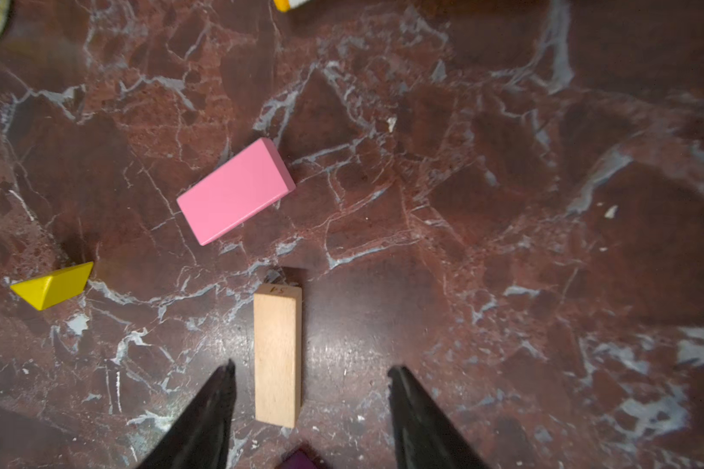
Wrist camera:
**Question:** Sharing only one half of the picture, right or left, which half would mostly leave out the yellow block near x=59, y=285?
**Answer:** right

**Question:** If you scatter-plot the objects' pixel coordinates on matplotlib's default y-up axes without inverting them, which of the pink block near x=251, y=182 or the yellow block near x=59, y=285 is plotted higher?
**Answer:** the yellow block

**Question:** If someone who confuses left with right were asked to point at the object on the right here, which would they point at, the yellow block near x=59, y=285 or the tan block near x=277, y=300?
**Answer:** the yellow block

